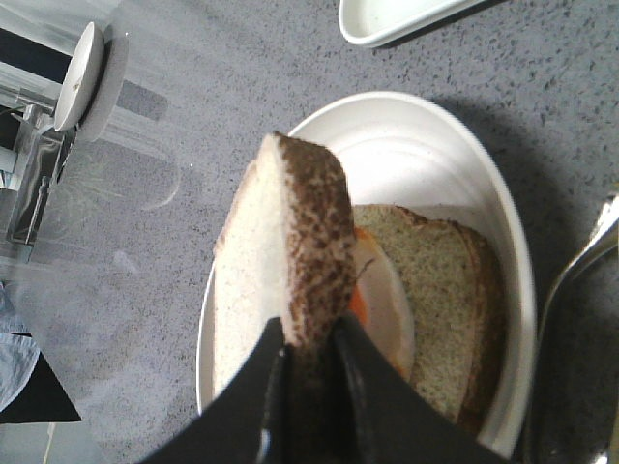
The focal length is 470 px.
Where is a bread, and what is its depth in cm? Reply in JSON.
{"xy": [446, 263], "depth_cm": 16.4}
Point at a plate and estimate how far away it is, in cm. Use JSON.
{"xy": [404, 152], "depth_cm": 21.3}
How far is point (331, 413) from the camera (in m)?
0.096
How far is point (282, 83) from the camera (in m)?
0.336
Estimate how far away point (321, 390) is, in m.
0.096
